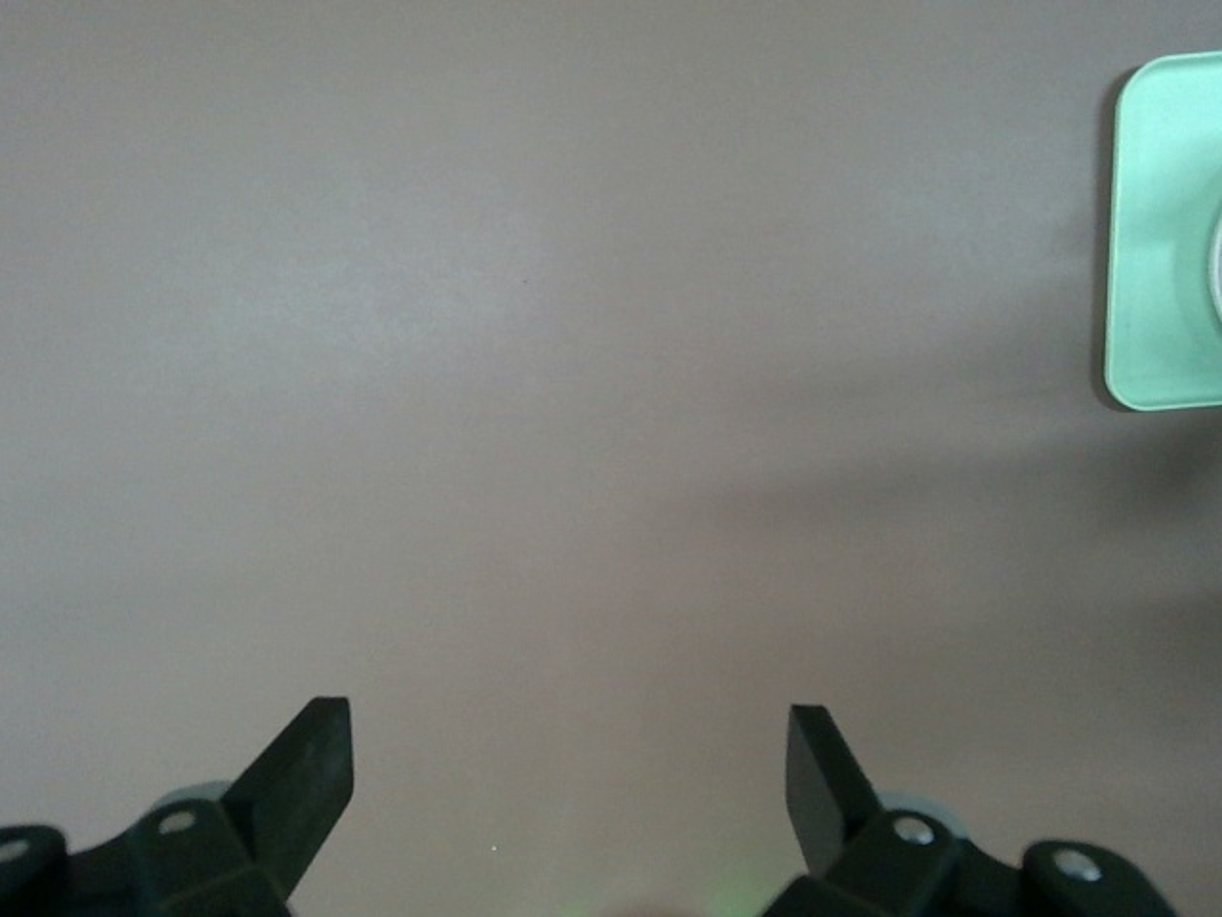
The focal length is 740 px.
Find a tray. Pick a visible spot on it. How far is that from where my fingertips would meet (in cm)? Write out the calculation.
Where the fingertips would meet: pixel (570, 746), depth ≈ 16.4 cm
Tray: pixel (1165, 325), depth ≈ 59.0 cm
Ahead = object depth - fingertip depth = 59.0 - 16.4 = 42.6 cm
Right of the fingertips ≈ 45.2 cm
Down from the fingertips ≈ -17.6 cm
Straight-line distance = √(ahead² + right² + down²) = √(42.6² + 45.2² + (-17.6)²) = 64.6 cm
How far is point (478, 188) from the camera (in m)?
0.578
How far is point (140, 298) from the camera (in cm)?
59.5
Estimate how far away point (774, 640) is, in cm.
64.5
